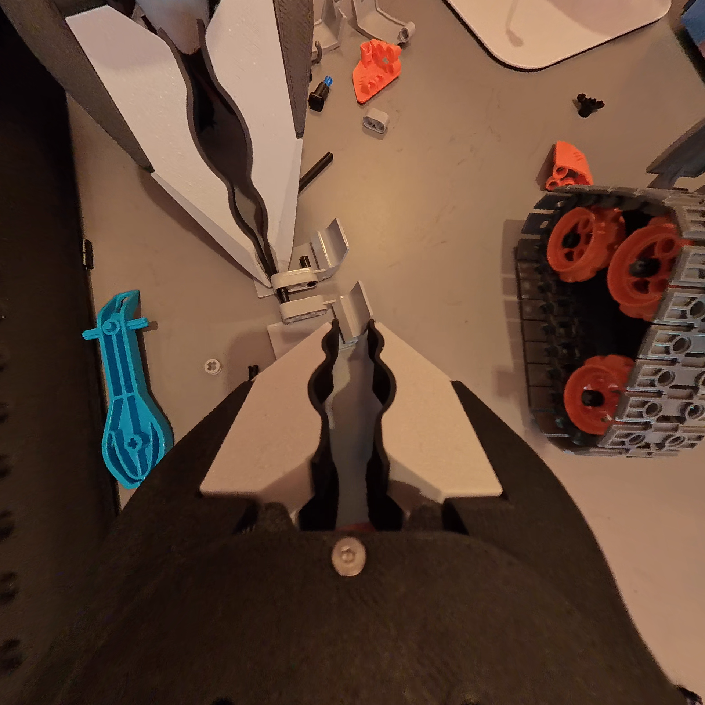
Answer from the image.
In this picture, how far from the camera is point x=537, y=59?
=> Somewhere near 20.8 centimeters.
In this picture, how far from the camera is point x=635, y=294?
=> Somewhere near 11.8 centimeters.
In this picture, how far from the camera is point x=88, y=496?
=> Somewhere near 12.3 centimeters.
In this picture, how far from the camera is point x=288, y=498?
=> Somewhere near 6.7 centimeters.
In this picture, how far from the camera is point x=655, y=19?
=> Somewhere near 22.3 centimeters.
